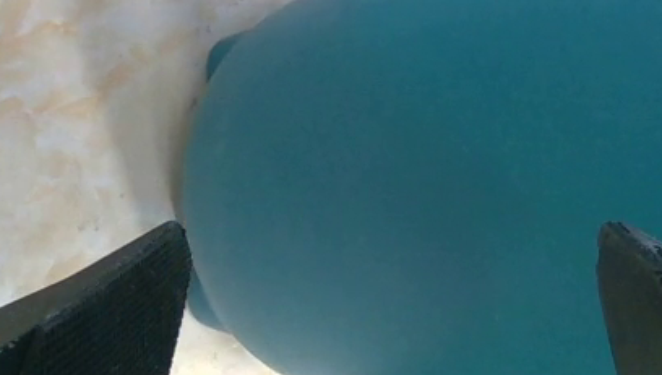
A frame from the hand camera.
Where along the depth axis is point (x=255, y=349), counting from the camera? Tell me briefly.
Maybe 30.7 centimeters.
What distance is there between point (x=245, y=39) and point (x=440, y=307)? Tell me briefly.
It's about 16.8 centimeters.
What depth would a depth sensor at the camera report for point (x=440, y=307)? Tell me briefly.
About 21.1 centimeters from the camera.
Camera distance of point (x=169, y=271)? Tell me briefly.
It's 14.0 centimeters away.
